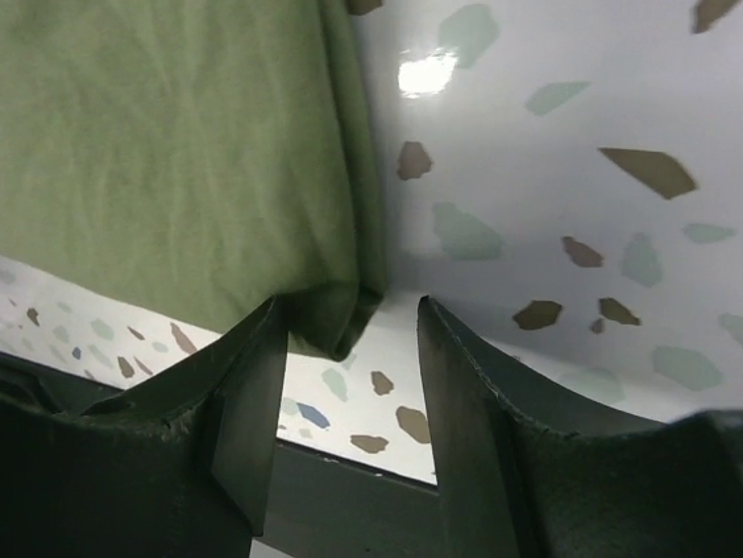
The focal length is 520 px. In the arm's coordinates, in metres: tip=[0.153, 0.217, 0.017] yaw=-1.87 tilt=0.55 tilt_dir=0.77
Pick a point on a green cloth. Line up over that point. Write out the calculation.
Green cloth: at (149, 132)
Going straight down, the gripper lands at: (352, 311)
Error right in the image: about -0.059 m
Error up in the image: about 0.046 m
Image right, in the arm's axes = (cos(yaw), sin(yaw)) = (cos(-1.87), sin(-1.87)) = (-0.295, -0.956)
Image up, in the arm's axes = (-sin(yaw), cos(yaw)) = (0.956, -0.295)
Move = error right * image right + error up * image up = -0.059 * (-0.295, -0.956) + 0.046 * (0.956, -0.295) = (0.061, 0.043) m
New position = tip + move = (0.153, 0.217) + (0.061, 0.043) = (0.214, 0.260) m
Length of the move = sqrt(0.061^2 + 0.043^2) = 0.075 m
Already lined up (within 0.02 m)? 0.075 >= 0.02, so no
